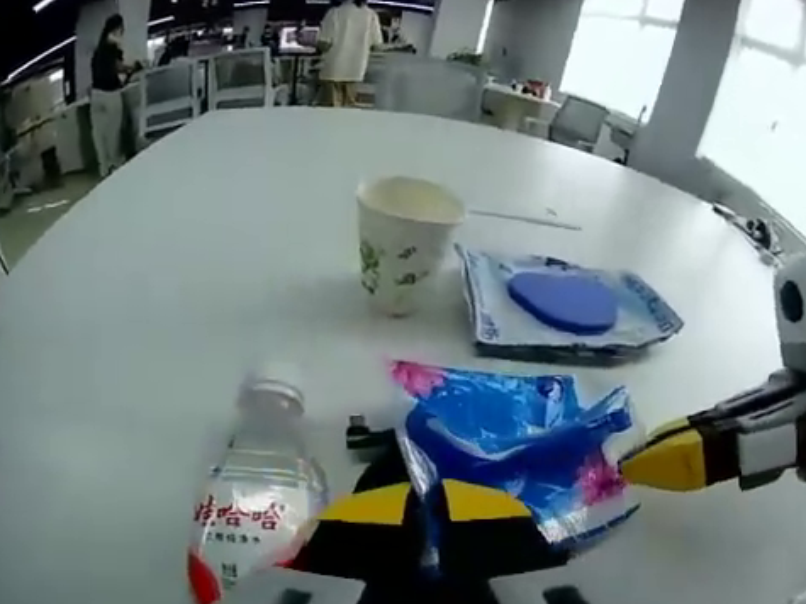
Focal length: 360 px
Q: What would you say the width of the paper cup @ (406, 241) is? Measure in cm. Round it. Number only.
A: 6
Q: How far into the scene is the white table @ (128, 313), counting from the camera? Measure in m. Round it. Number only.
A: 0.20
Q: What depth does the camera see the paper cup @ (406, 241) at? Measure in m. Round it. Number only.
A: 0.21
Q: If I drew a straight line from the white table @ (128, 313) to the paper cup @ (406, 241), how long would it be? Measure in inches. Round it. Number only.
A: 9
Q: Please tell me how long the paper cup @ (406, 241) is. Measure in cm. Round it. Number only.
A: 10
